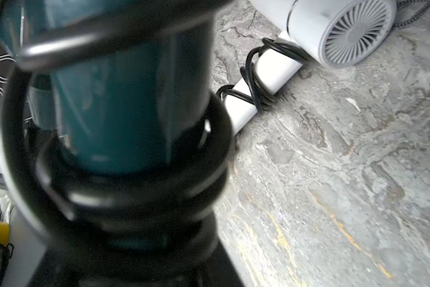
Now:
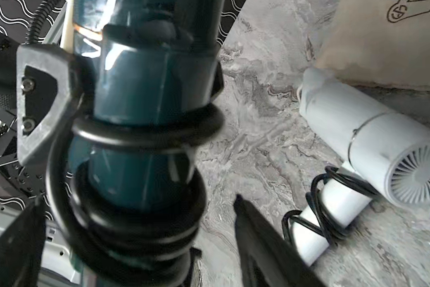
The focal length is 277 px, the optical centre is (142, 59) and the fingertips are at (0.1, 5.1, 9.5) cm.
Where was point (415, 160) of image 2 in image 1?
[353, 18]
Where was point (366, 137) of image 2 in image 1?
out of view
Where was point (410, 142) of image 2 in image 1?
out of view
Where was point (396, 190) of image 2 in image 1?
[329, 50]
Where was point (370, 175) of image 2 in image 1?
[305, 40]
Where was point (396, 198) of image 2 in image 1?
[327, 59]
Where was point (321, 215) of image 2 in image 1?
[253, 84]
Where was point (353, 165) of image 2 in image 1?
[290, 33]
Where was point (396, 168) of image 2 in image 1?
[334, 26]
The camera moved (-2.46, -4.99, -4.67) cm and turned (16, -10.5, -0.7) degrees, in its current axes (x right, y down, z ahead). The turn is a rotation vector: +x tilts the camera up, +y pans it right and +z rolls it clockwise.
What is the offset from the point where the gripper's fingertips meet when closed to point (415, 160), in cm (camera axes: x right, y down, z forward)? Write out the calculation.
In image 1: (353, 18)
Lens distortion: small, but non-square pixels can throw off triangulation
Depth by eye ≈ 23.0 cm
Right of the camera ≈ 22.8 cm
Down from the camera ≈ 7.8 cm
From the fingertips = (right, down, depth) − fingertips = (22.8, 7.8, 23.0) − (0.1, 5.1, 9.5) = (22.7, 2.7, 13.5) cm
Between the fingers? no
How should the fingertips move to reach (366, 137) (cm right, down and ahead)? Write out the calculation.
In image 1: out of view, so can't triangulate
Depth by eye ≈ 25.6 cm
Right of the camera ≈ 20.8 cm
Down from the camera ≈ 6.7 cm
From the fingertips = (right, down, depth) − fingertips = (20.8, 6.7, 25.6) − (0.1, 5.1, 9.5) = (20.7, 1.6, 16.1) cm
Between the fingers? no
